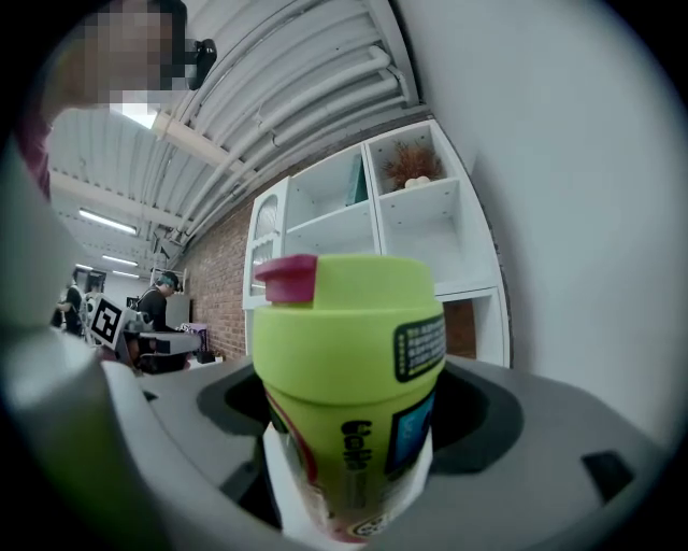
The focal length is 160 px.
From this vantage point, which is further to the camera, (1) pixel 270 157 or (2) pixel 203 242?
(2) pixel 203 242

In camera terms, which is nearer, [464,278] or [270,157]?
[464,278]

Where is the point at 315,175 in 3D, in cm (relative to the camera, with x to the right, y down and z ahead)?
(-16.1, -50.3, 74.0)

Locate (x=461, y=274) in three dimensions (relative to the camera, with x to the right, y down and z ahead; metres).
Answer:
(0.443, 0.000, 0.553)

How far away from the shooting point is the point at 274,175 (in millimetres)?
1455

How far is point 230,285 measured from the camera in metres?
1.440

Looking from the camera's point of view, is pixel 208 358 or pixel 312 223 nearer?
pixel 312 223

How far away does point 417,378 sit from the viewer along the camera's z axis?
0.054m

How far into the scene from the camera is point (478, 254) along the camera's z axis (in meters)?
0.382

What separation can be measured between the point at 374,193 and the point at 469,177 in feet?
2.064

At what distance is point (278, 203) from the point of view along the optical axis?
71.8 centimetres

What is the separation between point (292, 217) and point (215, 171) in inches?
53.88

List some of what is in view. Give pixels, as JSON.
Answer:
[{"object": "printed sleeve", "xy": [349, 463]}]

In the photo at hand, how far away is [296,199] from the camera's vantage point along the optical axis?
77.0cm

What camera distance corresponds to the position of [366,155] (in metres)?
0.555

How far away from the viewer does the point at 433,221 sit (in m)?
0.627

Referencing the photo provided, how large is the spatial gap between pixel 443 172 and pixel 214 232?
2.763 metres

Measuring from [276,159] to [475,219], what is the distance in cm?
158.2
